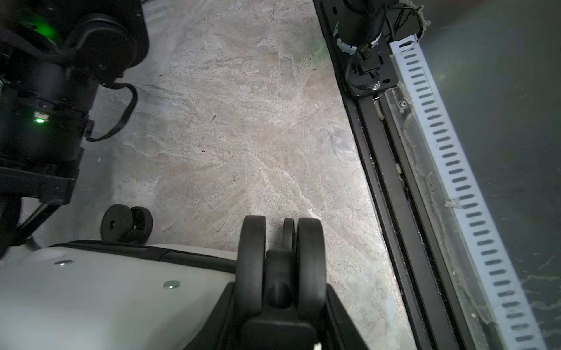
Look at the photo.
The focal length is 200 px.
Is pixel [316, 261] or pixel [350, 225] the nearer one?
pixel [316, 261]

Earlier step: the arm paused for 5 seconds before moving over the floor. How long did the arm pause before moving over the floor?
5 seconds

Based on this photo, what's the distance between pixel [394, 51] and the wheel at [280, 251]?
approximately 35.1 centimetres

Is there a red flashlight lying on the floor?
No, there is no red flashlight on the floor.

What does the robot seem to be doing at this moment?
The gripper seems to be hanging empty over the floor, with no clear task under way.

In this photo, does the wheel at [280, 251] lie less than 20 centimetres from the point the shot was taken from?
yes

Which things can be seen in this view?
Black gripper, robot arm, white casing, dark wheels, slotted light-coloured strip, black rail, stone-patterned floor

